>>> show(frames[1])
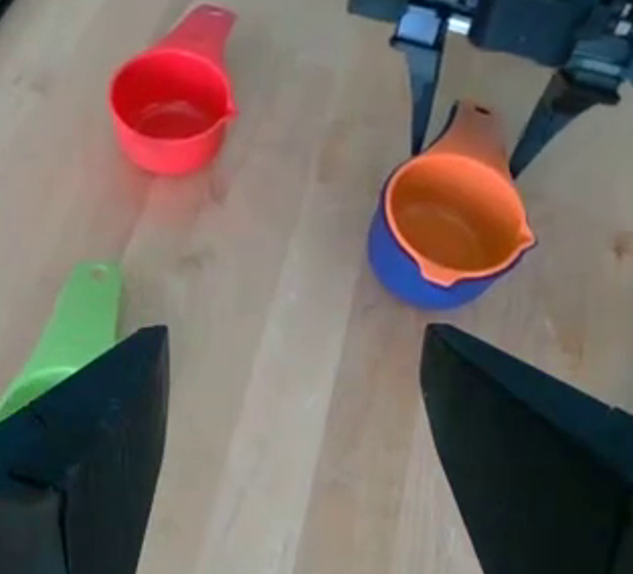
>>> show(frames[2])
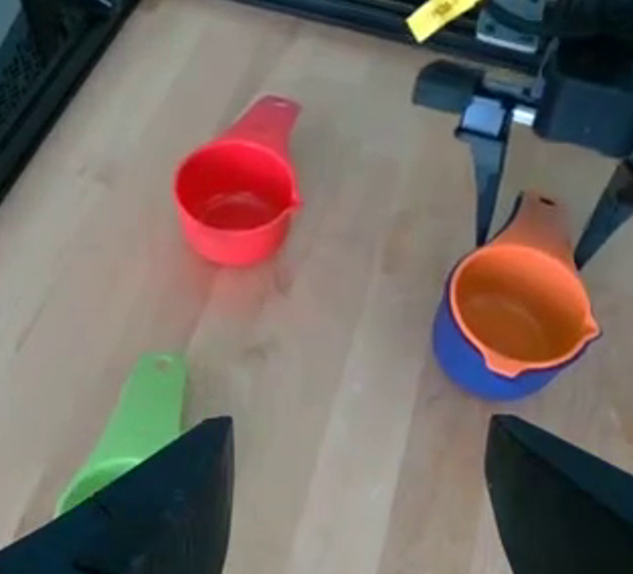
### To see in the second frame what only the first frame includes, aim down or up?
down

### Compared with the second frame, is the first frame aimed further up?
no

